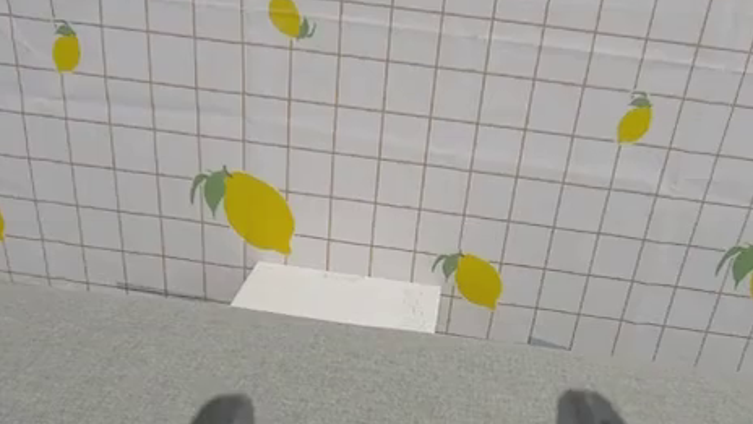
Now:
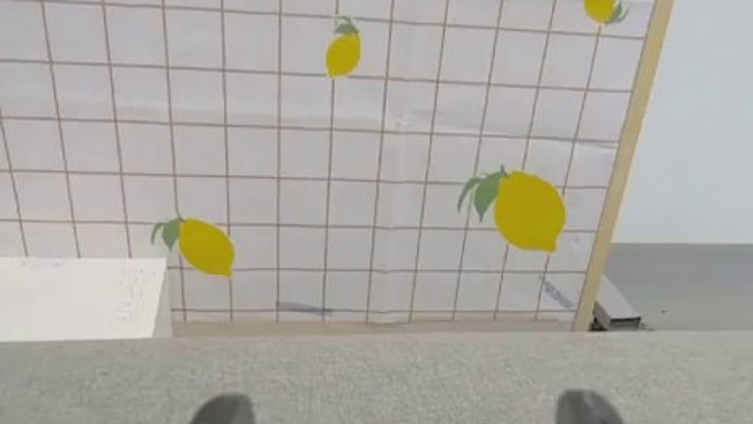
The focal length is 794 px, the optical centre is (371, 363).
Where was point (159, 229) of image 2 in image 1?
[441, 261]
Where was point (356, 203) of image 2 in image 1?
[619, 258]
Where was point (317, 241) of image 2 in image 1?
[577, 287]
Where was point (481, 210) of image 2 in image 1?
[738, 277]
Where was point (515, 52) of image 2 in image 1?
out of view
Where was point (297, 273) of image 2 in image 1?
[553, 314]
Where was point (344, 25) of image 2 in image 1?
[640, 99]
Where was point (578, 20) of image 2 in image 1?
out of view
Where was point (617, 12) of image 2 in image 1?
out of view
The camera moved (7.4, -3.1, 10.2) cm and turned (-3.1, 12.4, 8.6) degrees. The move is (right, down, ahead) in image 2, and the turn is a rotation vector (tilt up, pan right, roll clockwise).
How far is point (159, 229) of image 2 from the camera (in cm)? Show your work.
In image 1: (441, 261)
Lens distortion: small
Without the rotation = (441, 261) rotated by (3.1, -12.4, -8.6) degrees = (249, 220)
Shift in x = 249 - 159 = 90 px
Pixels from centre = 249 - 371 = -122 px
Depth = (focal length * move right - pixels from centre * move ahead) / shift = (794 * 7.4 - (-122) * 10.2) / 90 = (5875.6 - (-1244.4)) / 90 = 7120 / 90 = 79.1 cm
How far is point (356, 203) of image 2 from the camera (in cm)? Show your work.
In image 1: (619, 258)
Lens distortion: small
Without the rotation = (619, 258) rotated by (3.1, -12.4, -8.6) degrees = (421, 197)
Shift in x = 421 - 356 = 65 px
Pixels from centre = 421 - 371 = 50 px
Depth = (focal length * move right - pixels from centre * move ahead) / shift = (794 * 7.4 - 50 * 10.2) / 65 = (5875.6 - 510) / 65 = 5365.6 / 65 = 82.5 cm
